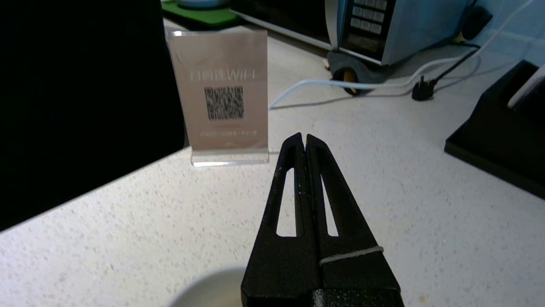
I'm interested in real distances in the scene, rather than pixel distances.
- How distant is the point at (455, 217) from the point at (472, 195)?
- 4.8 centimetres
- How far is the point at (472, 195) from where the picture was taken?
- 33.9 centimetres
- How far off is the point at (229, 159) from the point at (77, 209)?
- 17.5 centimetres
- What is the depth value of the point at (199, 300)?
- 23.6 centimetres
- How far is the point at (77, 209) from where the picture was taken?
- 32.0 centimetres
